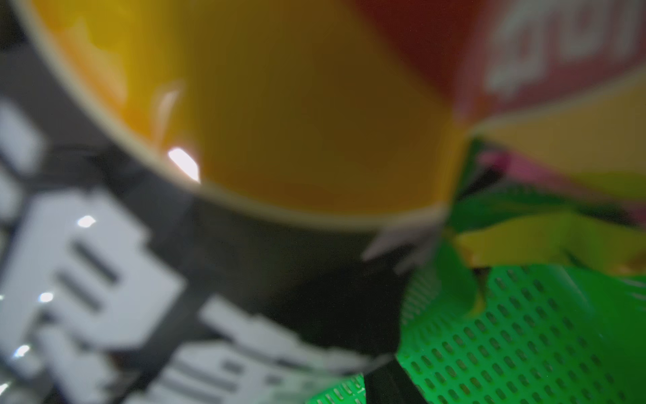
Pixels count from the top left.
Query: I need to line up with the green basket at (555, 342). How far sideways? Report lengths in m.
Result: Around 0.123m to the right.
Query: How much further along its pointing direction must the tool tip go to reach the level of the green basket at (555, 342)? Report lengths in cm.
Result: The green basket at (555, 342) is 1.4cm ahead.
